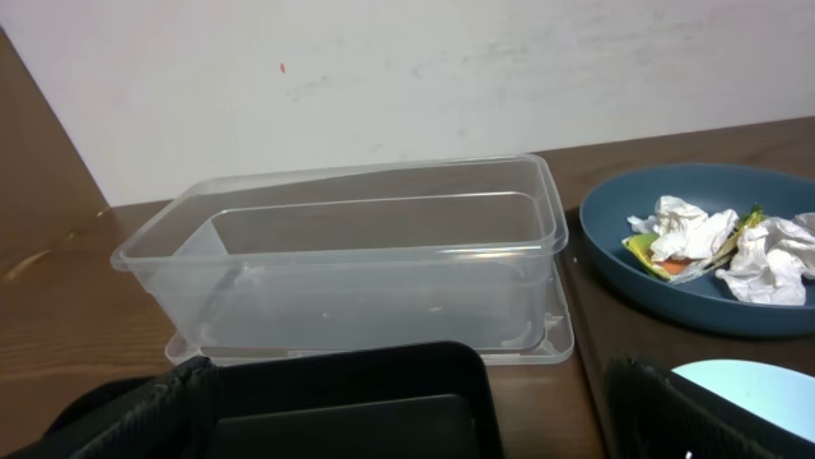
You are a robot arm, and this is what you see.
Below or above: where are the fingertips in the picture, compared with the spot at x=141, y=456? In the picture, the fingertips are above the spot at x=141, y=456.
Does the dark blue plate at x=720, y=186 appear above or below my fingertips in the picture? The dark blue plate at x=720, y=186 appears above the fingertips in the picture.
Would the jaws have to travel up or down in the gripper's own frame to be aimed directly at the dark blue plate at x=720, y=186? It's down in the gripper's frame.
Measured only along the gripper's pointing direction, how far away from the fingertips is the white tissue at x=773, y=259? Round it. 19 centimeters from the fingertips.
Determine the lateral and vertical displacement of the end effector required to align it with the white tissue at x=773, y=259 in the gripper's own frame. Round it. Go 26 centimeters right and 8 centimeters down.
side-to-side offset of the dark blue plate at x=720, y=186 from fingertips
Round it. Should be 29 centimeters right.
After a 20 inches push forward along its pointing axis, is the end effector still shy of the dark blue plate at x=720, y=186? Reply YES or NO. NO.
